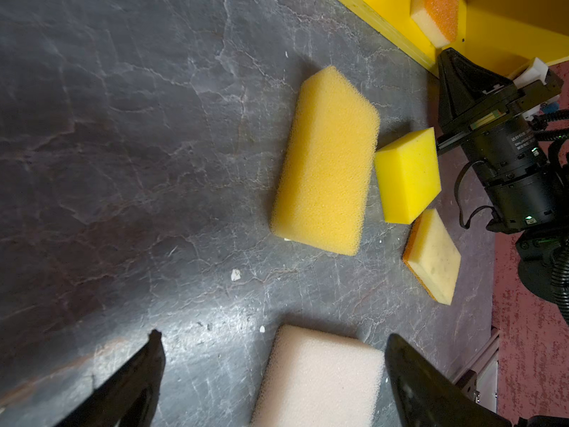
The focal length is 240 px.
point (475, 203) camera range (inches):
18.0
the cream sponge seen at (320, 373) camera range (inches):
6.5
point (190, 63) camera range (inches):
5.1
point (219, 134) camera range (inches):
5.6
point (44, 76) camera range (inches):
3.7
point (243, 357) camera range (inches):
6.2
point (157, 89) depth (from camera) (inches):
4.7
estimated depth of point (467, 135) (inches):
10.8
